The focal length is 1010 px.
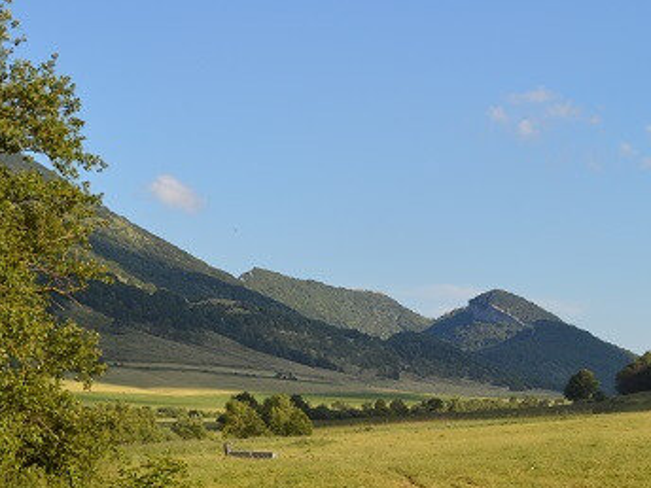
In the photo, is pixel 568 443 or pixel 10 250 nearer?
pixel 10 250

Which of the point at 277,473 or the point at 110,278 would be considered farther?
the point at 277,473

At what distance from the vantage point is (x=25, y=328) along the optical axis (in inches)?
868

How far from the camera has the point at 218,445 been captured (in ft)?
237

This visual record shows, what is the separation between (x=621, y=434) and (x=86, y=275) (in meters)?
53.2

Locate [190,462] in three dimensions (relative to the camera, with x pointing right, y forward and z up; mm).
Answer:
(-6974, 51477, -11266)

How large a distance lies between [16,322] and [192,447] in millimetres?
48907

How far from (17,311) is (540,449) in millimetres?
42884

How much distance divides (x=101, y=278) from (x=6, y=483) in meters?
11.9

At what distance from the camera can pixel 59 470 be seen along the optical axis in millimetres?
24772

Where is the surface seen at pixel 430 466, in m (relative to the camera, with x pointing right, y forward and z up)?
(5.00, 48.92, -10.68)

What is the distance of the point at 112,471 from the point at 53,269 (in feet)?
72.0

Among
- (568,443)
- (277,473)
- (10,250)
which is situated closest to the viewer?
(10,250)

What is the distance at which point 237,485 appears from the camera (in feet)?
138

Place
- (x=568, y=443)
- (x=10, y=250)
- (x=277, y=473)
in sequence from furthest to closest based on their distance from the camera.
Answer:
(x=568, y=443) > (x=277, y=473) > (x=10, y=250)

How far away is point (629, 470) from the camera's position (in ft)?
156

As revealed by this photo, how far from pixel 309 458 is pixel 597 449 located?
16006mm

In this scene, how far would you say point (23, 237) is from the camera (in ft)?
80.7

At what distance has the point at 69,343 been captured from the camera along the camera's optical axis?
25.0 metres

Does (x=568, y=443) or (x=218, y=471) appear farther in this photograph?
(x=568, y=443)

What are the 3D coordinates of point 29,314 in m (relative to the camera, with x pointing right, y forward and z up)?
(-6.73, 22.50, -1.61)

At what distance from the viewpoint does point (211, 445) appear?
72025 millimetres

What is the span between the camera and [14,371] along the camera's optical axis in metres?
22.6
